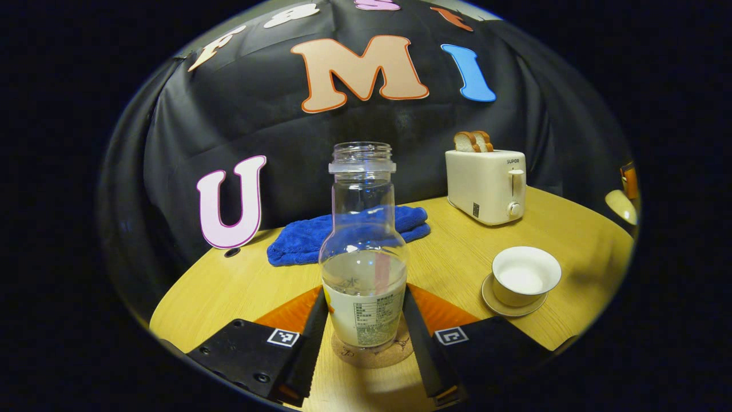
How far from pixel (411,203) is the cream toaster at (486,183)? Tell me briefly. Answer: Somewhere around 24.9 cm.
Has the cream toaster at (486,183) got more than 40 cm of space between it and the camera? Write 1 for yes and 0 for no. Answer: 0
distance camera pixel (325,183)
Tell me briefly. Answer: It's 48.8 cm away.
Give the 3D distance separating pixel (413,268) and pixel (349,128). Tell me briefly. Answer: roughly 39.7 cm
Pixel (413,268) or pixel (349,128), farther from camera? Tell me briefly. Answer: Looks like pixel (349,128).
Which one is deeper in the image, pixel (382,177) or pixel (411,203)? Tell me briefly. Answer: I think pixel (411,203).
